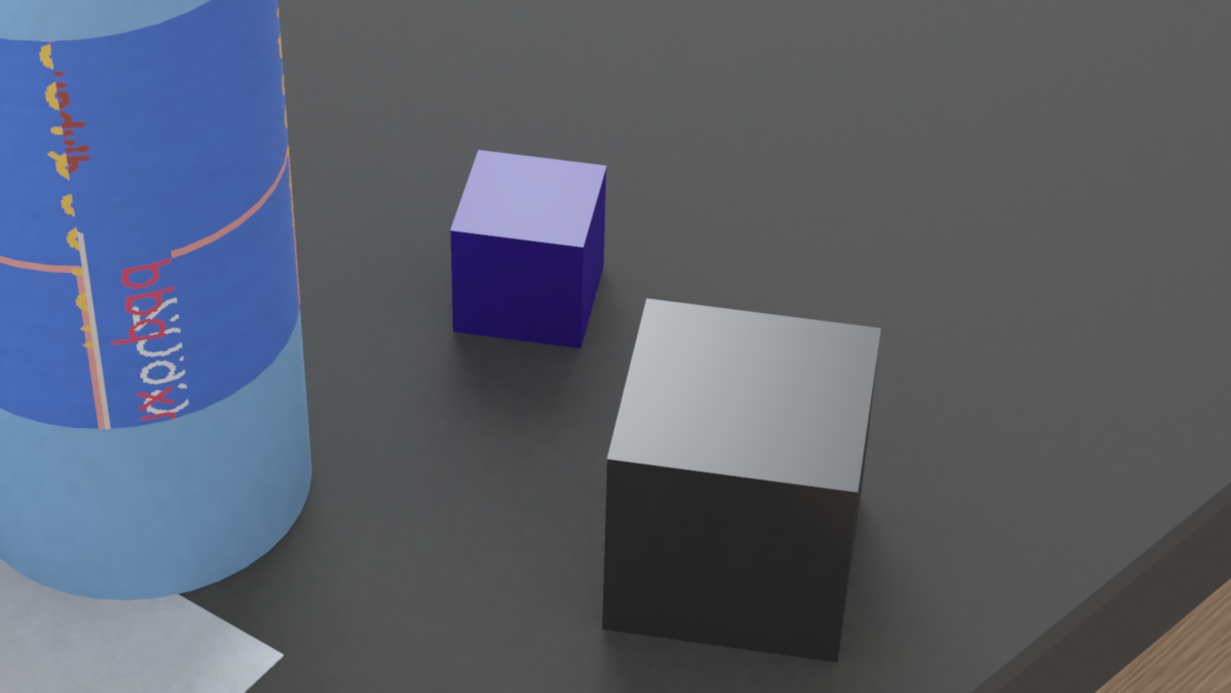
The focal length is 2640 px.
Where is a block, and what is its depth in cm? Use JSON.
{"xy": [528, 249], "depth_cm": 48.6}
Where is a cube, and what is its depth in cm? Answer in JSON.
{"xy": [738, 479], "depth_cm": 41.8}
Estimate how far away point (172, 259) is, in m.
0.403
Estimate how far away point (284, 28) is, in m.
0.576
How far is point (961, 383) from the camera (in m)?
0.495
